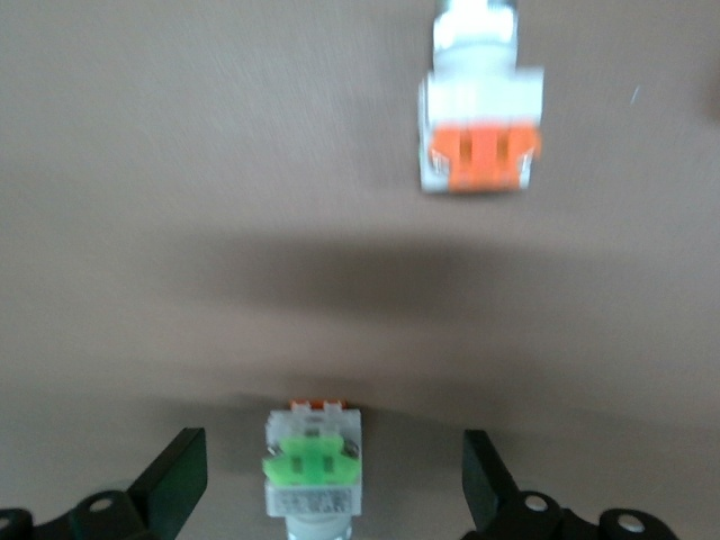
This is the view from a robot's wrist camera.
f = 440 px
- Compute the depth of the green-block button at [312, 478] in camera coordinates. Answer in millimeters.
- 165 millimeters
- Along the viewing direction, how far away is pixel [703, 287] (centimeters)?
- 17.9 centimeters
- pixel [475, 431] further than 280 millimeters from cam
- no
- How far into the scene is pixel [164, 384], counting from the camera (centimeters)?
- 18.5 centimeters
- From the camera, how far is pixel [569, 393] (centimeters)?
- 18.9 centimeters
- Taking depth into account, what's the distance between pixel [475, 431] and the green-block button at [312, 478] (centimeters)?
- 6.6 centimeters
